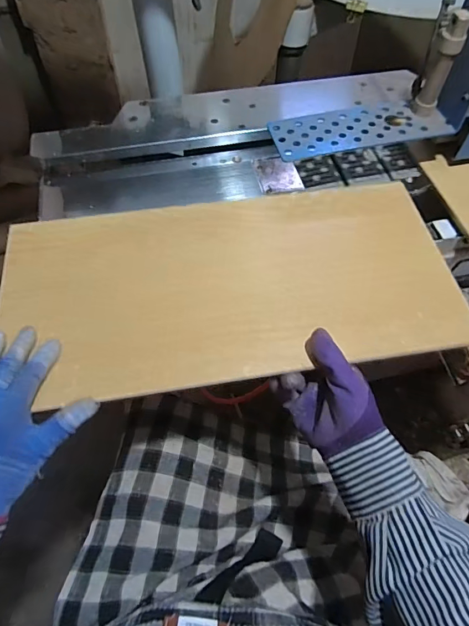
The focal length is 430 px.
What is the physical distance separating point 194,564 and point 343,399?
0.286 meters

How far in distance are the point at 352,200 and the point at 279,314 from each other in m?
0.198

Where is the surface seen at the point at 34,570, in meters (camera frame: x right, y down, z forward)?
(-0.491, 0.630, 1.072)

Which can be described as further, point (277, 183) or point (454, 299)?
point (277, 183)

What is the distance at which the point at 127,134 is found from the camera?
1.941ft

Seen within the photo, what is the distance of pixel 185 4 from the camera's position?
190.0 centimetres

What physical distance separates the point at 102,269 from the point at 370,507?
1.189 feet

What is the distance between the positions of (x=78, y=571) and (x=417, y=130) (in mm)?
674

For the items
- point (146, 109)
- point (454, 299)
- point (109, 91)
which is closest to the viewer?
point (454, 299)

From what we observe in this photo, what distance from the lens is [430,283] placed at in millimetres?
466

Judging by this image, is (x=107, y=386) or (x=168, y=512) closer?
(x=107, y=386)

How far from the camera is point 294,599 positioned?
1.490ft

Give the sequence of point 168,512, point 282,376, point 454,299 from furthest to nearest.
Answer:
point 168,512 > point 454,299 > point 282,376

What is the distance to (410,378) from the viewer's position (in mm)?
1402

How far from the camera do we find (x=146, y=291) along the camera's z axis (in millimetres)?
480

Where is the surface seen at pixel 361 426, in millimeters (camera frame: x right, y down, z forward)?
(114, 101, 384)

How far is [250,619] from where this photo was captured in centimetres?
30.5

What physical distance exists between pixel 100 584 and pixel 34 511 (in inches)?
28.05

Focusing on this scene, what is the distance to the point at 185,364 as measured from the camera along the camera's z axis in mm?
434

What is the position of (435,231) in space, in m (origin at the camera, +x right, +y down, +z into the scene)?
(0.253, -0.103, 0.532)

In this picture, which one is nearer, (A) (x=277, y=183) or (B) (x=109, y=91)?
(A) (x=277, y=183)

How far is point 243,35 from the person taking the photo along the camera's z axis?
1142mm

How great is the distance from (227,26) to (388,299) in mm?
1140
